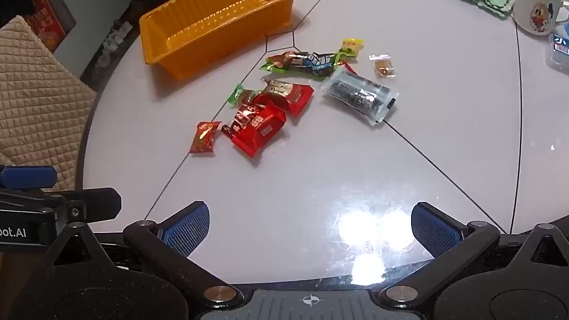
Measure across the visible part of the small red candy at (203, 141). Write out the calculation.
Physical span ≈ 4.2 cm
Edge pixels: (200, 154), (209, 121)
Span in the image = sqrt((209 - 200)^2 + (154 - 121)^2) = 34 px
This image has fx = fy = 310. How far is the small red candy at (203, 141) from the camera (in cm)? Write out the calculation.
Depth = focal length * physical span / span in the image = 310 * 4.2 / 34 = 38.3 cm
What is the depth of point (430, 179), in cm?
30.1
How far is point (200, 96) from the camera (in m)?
0.44
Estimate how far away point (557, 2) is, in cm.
33.9
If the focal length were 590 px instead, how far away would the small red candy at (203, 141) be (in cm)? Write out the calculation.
Depth = focal length * physical span / span in the image = 590 * 4.2 / 34 = 72.9 cm
